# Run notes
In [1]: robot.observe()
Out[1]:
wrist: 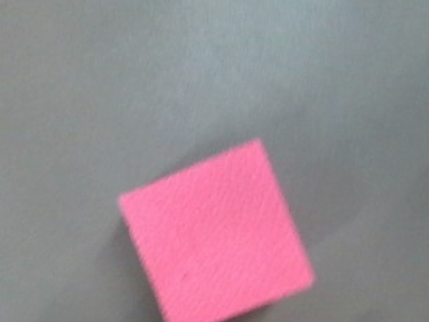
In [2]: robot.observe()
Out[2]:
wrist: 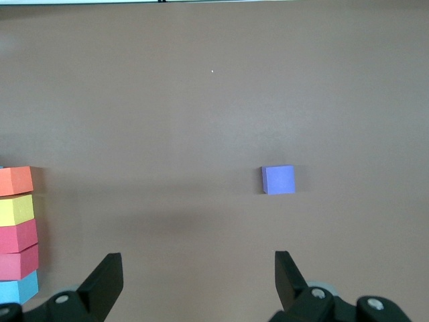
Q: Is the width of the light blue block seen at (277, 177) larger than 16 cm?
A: No
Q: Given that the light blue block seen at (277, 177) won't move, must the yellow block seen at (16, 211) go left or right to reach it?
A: Right
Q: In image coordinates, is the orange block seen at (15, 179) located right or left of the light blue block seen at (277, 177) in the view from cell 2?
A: Left
